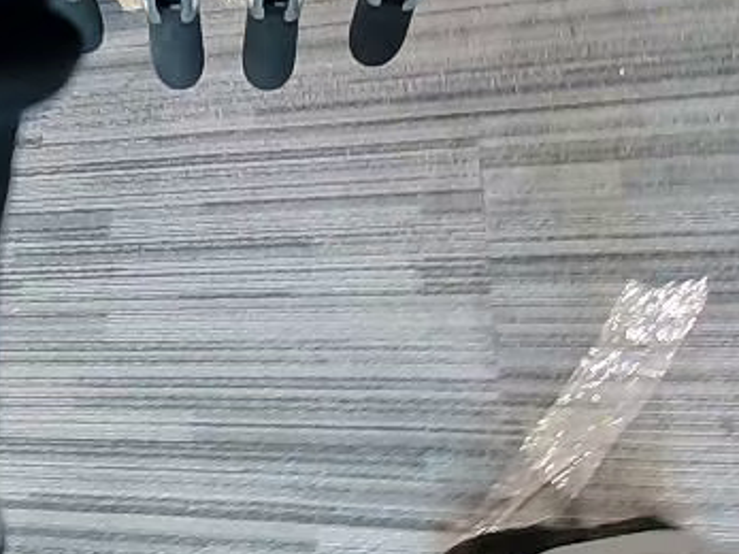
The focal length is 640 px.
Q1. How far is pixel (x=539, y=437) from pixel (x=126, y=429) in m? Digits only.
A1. 0.34

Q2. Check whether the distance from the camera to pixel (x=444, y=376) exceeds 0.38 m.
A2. Yes.

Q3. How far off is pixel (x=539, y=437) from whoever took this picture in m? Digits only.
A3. 0.56

